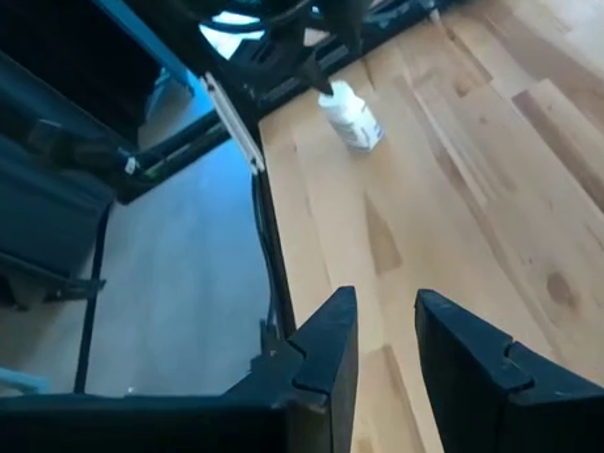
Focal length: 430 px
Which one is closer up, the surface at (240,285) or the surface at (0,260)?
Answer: surface at (240,285)
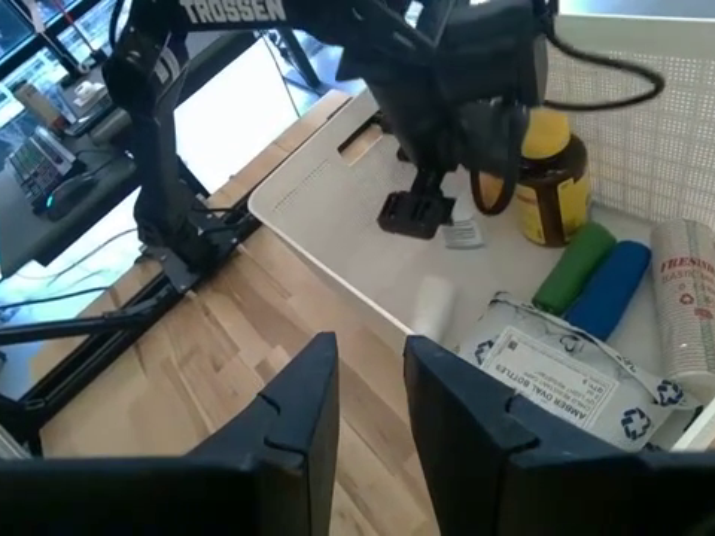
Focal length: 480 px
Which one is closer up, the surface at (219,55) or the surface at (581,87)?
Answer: surface at (581,87)
